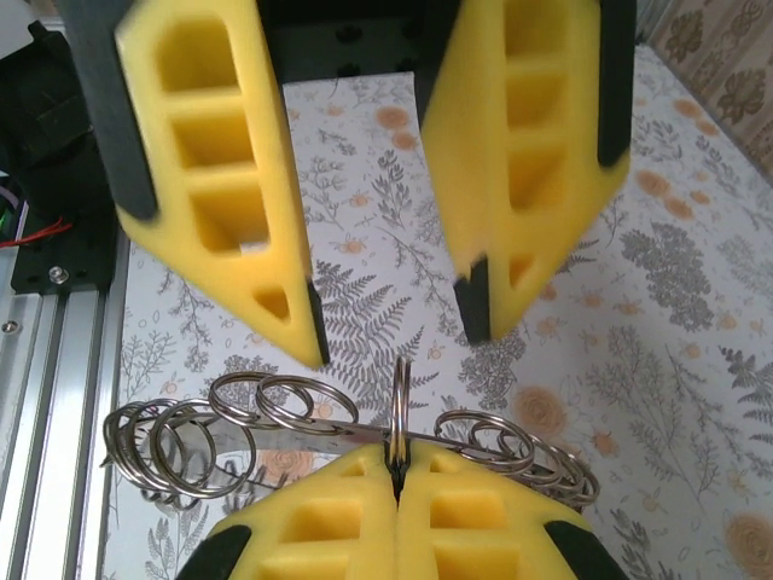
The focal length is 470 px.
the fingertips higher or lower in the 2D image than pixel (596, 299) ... lower
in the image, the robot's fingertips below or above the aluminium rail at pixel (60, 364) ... below
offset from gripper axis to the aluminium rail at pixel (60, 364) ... left: 24.4 cm, then down: 12.5 cm
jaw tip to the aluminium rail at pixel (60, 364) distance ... 35.4 cm
